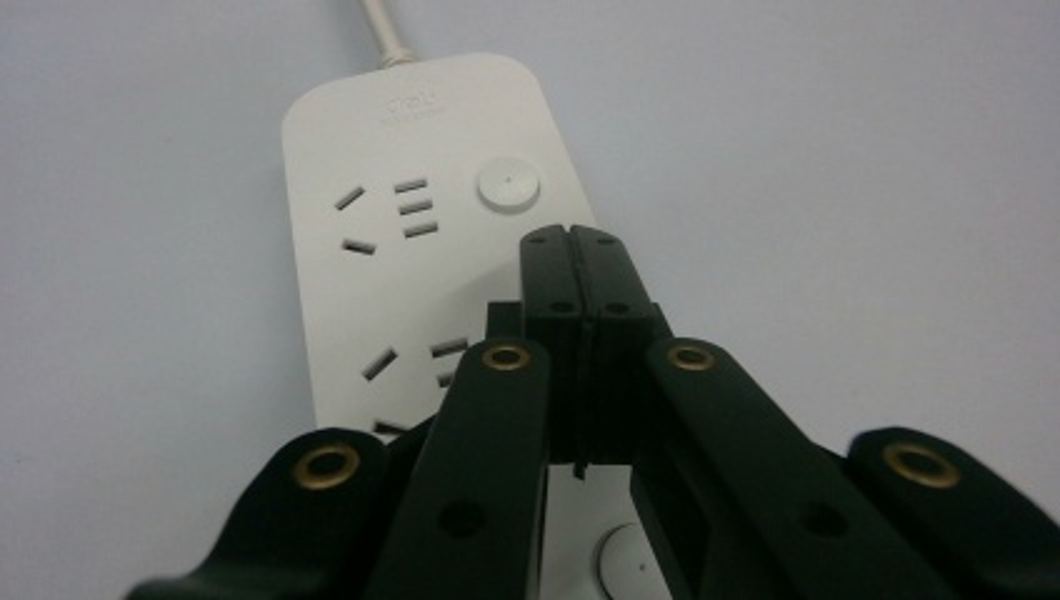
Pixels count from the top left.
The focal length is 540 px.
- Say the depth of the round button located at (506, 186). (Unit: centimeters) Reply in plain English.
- Approximately 12.9 cm.
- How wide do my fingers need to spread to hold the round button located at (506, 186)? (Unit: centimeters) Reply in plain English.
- Roughly 1.5 cm.
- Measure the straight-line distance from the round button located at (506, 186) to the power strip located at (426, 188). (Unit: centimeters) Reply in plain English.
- 2.0 cm or so.
